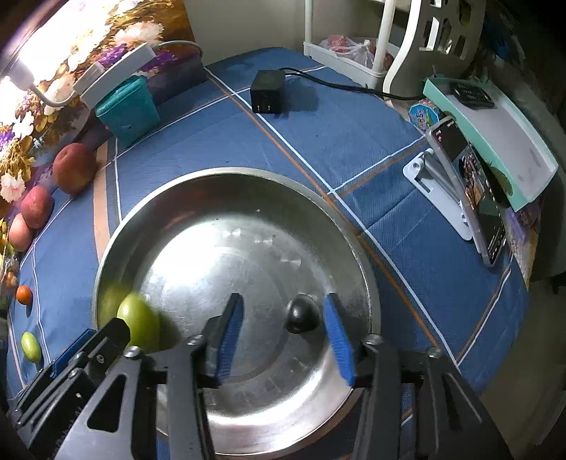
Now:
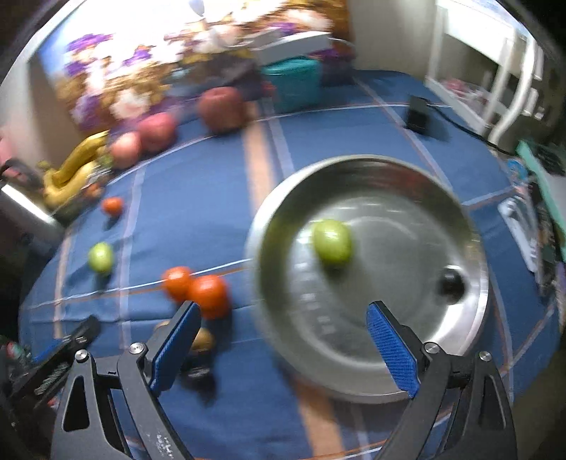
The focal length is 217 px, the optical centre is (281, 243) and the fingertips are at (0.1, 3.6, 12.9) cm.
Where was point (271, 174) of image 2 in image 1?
[106, 233]
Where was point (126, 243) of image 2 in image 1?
[40, 328]
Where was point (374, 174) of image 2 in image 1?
[200, 195]
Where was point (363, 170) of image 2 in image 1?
[186, 195]
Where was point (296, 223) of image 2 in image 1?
[129, 287]
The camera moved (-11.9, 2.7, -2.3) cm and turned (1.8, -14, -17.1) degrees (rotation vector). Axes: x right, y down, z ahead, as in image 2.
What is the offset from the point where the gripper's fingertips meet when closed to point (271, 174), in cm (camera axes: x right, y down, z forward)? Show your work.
Match in image 1: (106, 233)
Lens distortion: too large to triangulate
Depth by eye ≈ 25.0 cm
Right of the camera ≈ -1.3 cm
Down from the camera ≈ -8.2 cm
Offset = (right, down, depth) − fingertips = (-1.3, -8.2, 25.0) − (0.1, 3.6, 12.9) = (-1.4, -11.8, 12.1) cm
Between the fingers? no
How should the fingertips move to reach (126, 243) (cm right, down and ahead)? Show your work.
Match in image 1: (40, 328)
Lens distortion: too large to triangulate
Depth by eye ≈ 25.0 cm
Right of the camera ≈ -22.1 cm
Down from the camera ≈ 0.0 cm
Offset = (right, down, depth) − fingertips = (-22.1, 0.0, 25.0) − (0.1, 3.6, 12.9) = (-22.2, -3.6, 12.1) cm
Between the fingers? no
